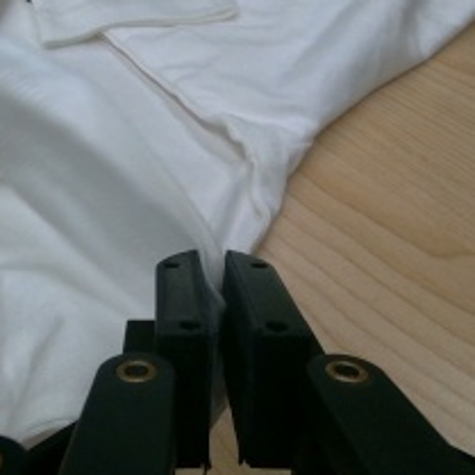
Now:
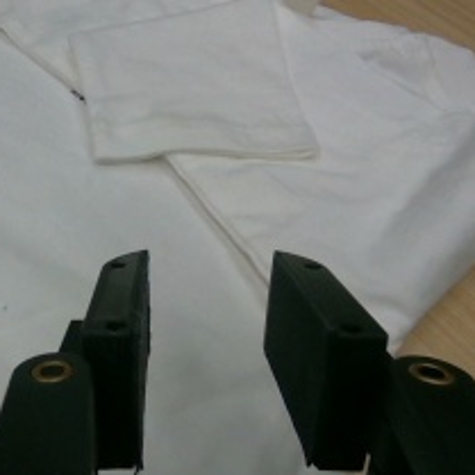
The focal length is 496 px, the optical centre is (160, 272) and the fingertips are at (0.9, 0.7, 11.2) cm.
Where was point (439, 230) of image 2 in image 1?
[337, 49]
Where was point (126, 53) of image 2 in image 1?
out of view
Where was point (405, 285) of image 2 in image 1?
[309, 94]
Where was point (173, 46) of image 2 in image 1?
out of view
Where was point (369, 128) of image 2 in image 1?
out of view
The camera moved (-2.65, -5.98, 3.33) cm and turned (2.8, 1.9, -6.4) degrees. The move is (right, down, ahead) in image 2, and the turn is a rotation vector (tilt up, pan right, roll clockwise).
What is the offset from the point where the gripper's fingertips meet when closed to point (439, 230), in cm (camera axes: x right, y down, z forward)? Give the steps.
In image 1: (337, 49)
Lens distortion: small
Corrected for the turn = (337, 49) rotated by (-2.8, -1.9, 6.4) degrees = (337, 99)
Disparity in y = 99 - 230 = -131 px
Pixels from centre = 99 - 272 = -173 px
Depth = (focal length × move down - pixels from centre × move ahead) / disparity = (496 × (-5.98) - (-173) × 3.33) / (-131) = (-2966.08 - (-576.09)) / (-131) = -2389.99 / (-131) = 18.2 cm
Right of the camera = (x - centre x) × depth / focal length = (439 - 160) × 18.2 / 496 = 10.2 cm
Down from the camera = (y - centre y) × depth / focal length = (230 - 272) × 18.2 / 496 = -1.5 cm
From the fingertips = (right, down, depth) - fingertips = (10.2, -1.5, 18.2) - (0.9, 0.7, 11.2) = (9.3, -2.2, 7.0) cm
Between the fingers? no
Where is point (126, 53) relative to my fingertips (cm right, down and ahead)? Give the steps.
In image 1: out of view, so can't triangulate
Depth ≈ 24.6 cm
Right of the camera = (x - centre x) × depth / focal length = (126 - 160) × 24.6 / 496 = -1.7 cm
Down from the camera = (y - centre y) × depth / focal length = (53 - 272) × 24.6 / 496 = -10.9 cm
From the fingertips = (right, down, depth) - fingertips = (-1.7, -10.9, 24.6) - (0.9, 0.7, 11.2) = (-2.6, -11.6, 13.4) cm
Between the fingers? no
